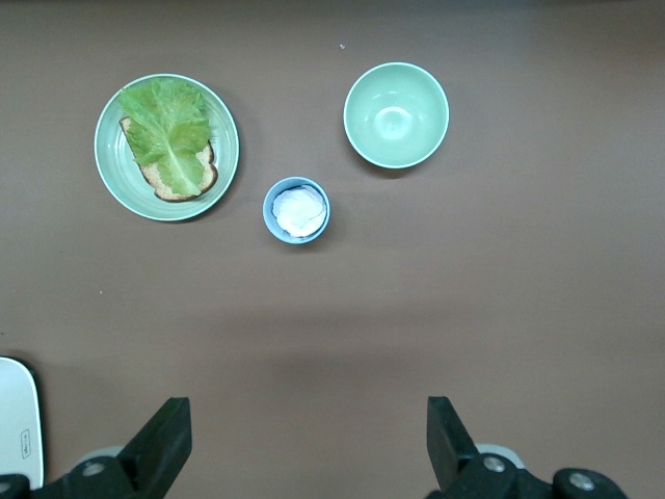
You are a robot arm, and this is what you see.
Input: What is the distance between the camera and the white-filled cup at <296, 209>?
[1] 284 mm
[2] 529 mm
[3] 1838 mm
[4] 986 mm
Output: [2]
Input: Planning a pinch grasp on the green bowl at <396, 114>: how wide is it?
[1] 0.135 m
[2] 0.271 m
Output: [1]
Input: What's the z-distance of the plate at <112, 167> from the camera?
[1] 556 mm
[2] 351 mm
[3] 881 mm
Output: [1]
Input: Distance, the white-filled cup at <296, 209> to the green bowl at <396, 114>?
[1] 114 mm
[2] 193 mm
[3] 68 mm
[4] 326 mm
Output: [2]
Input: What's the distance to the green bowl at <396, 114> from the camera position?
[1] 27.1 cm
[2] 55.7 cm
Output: [2]
